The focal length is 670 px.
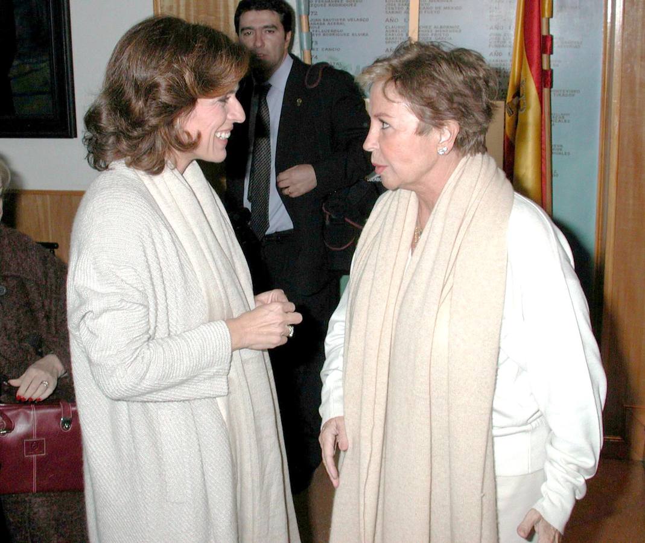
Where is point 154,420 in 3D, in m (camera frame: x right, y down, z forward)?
(-0.35, 0.31, 1.38)

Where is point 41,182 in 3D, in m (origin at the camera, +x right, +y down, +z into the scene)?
(-1.44, -0.46, 3.43)

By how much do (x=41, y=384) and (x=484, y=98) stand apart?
1.48m

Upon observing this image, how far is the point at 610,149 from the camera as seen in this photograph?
3.06 meters

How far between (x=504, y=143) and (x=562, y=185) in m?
0.44

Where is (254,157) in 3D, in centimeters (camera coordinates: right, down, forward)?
(-28, -47, 274)

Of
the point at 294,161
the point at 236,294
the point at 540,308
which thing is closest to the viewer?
the point at 540,308

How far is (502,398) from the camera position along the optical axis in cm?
138

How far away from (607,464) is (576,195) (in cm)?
132

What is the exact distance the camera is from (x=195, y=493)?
55.1 inches

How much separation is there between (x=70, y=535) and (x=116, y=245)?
120 cm

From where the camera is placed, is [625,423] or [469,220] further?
[625,423]

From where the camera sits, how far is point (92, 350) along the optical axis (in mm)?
1275

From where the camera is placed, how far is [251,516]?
5.04 feet

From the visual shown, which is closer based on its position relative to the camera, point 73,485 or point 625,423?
point 73,485

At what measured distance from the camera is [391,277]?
5.16 ft

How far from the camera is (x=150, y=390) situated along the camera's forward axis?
1.32 meters

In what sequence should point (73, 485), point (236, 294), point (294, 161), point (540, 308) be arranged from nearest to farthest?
1. point (540, 308)
2. point (236, 294)
3. point (73, 485)
4. point (294, 161)

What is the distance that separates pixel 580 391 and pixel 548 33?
85.7 inches

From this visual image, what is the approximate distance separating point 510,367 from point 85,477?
97 centimetres

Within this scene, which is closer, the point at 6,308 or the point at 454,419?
the point at 454,419

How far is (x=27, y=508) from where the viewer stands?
2008 millimetres

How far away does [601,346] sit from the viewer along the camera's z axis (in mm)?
3268
